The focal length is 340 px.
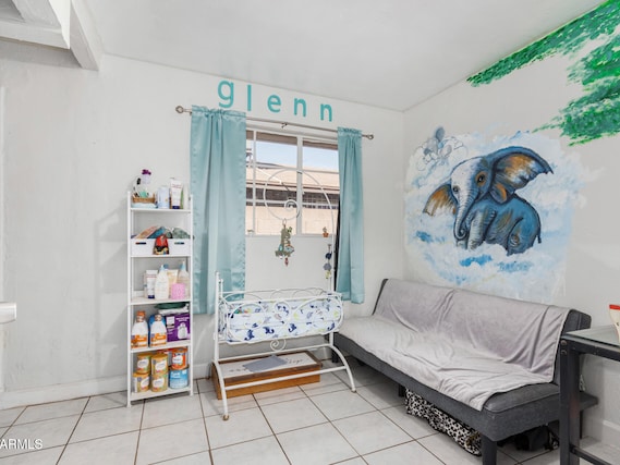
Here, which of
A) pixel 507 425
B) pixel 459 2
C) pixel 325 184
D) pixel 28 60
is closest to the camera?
pixel 507 425

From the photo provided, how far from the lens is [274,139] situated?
3.19 metres

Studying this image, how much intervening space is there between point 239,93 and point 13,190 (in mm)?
1839

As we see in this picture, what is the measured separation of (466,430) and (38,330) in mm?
2944

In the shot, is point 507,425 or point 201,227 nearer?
point 507,425

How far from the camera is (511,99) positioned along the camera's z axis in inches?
98.9

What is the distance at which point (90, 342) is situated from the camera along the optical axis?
2.58 metres

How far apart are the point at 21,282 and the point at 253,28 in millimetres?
2417

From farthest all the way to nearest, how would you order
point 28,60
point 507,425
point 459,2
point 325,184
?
point 325,184, point 28,60, point 459,2, point 507,425

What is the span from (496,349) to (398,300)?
1044mm

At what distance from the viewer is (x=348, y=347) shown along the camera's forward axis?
286 cm

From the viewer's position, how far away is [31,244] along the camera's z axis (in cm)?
244

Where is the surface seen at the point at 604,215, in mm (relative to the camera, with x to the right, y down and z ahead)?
(1725, -102, 1954)

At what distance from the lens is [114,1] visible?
80.2 inches

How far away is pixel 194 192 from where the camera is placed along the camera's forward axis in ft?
9.21

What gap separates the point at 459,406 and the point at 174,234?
2206 millimetres

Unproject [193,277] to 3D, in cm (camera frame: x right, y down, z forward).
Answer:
(-95, 36, 276)

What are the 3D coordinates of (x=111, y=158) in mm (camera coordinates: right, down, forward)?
(-1540, -576, 2631)

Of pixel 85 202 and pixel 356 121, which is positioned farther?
pixel 356 121

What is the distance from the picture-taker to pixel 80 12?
1993mm

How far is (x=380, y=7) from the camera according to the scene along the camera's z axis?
80.5 inches

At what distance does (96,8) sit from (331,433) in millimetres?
3005

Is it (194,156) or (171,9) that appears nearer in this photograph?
(171,9)
